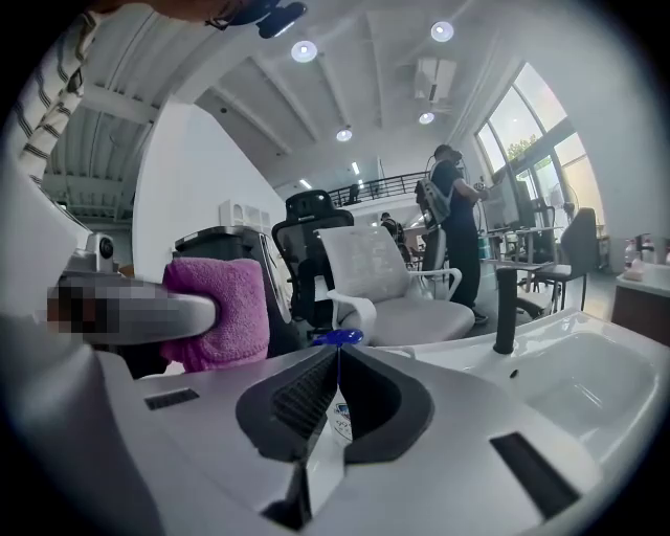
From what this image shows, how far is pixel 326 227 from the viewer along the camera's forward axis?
88.9cm

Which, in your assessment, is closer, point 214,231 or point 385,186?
point 214,231

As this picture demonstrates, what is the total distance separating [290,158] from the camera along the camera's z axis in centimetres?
507.9

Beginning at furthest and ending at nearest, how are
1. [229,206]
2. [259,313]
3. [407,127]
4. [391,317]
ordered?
1. [407,127]
2. [229,206]
3. [391,317]
4. [259,313]

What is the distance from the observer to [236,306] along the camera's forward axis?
0.298 feet

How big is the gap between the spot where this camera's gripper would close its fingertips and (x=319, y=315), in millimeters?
889

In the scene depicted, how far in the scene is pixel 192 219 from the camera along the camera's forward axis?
1.529 meters

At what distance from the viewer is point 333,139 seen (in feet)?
15.434

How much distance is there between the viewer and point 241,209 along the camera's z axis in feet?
7.083

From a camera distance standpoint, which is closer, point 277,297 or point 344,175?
point 277,297

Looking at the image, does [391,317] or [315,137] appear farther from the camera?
[315,137]

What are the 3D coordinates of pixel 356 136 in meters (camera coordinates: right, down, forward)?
(0.715, -4.650, 4.638)

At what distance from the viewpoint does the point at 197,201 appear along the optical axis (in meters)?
1.604

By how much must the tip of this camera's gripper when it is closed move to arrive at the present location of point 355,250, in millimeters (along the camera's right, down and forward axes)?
(106, -141, 704)

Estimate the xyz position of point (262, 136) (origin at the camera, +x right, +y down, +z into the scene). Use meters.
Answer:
(-2.500, -4.430, 4.139)

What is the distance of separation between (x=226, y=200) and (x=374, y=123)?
5.430 meters

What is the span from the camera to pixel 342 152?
5.031 metres

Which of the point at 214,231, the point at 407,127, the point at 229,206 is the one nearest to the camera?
the point at 214,231

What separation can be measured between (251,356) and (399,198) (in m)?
5.898

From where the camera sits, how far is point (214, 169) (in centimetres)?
184.4

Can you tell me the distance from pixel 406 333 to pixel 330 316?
571 mm

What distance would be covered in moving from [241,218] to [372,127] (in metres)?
5.447

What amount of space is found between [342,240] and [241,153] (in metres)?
3.215

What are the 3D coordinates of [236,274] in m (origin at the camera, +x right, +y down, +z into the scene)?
(-0.068, 0.005, 0.097)

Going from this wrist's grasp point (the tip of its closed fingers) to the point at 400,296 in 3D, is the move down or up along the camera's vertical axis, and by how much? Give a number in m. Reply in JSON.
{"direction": "down", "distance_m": 0.117}

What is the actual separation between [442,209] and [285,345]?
5.320 feet

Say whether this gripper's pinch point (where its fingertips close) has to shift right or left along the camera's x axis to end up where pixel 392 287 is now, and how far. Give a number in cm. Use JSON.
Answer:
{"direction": "right", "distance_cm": 31.4}
